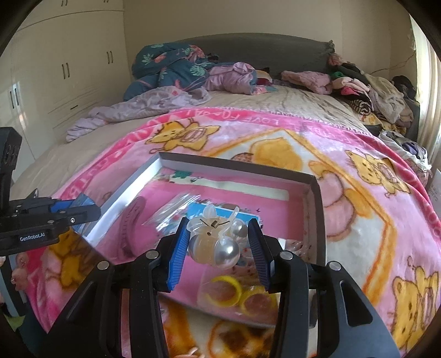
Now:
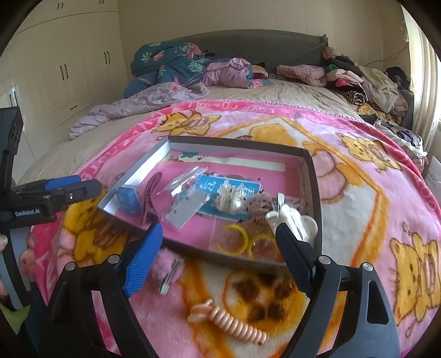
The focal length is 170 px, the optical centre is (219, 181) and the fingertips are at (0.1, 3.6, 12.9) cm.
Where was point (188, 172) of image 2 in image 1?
[177, 201]
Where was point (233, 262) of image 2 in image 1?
[222, 314]
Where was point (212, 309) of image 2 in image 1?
[197, 356]
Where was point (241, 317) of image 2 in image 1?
out of view
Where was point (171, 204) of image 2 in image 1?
[157, 237]
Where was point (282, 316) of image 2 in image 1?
out of view
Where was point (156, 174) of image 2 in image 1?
[138, 200]
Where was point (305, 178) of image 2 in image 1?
[310, 210]
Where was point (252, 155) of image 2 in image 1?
[251, 179]
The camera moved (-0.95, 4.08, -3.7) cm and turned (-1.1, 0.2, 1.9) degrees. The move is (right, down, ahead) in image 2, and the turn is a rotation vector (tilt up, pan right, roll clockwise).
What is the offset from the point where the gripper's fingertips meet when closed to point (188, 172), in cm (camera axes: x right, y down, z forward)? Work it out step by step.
In image 1: (177, 201)
Lens distortion: small
Corrected for the turn = (177, 201) rotated by (1.1, -0.2, -1.9) degrees = (177, 199)
Shift in y = 199 − 172 = 27 px
Pixels from centre = 199 − 181 = 18 px
Depth = (focal length × move down − pixels from centre × move ahead) / shift = (170 × 4.08 − 18 × (-3.7)) / 27 = (693.6 − (-66.6)) / 27 = 760.2 / 27 = 28.2 cm
Right of the camera = (x − centre x) × depth / focal length = (188 − 219) × 28.2 / 170 = -5.1 cm
Down from the camera = (y − centre y) × depth / focal length = (172 − 181) × 28.2 / 170 = -1.5 cm
Offset = (right, down, depth) − fingertips = (-5.1, -1.5, 28.2) − (0.1, 3.6, 12.9) = (-5.2, -5.1, 15.3) cm
Between the fingers? no
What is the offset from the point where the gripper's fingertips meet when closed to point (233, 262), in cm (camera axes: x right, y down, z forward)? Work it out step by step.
In image 1: (222, 314)
Lens distortion: too large to triangulate
Depth ≈ 15.7 cm
Right of the camera ≈ 1.4 cm
Down from the camera ≈ 8.3 cm
Offset = (right, down, depth) − fingertips = (1.4, 8.3, 15.7) − (0.1, 3.6, 12.9) = (1.3, 4.7, 2.8) cm
Between the fingers? no
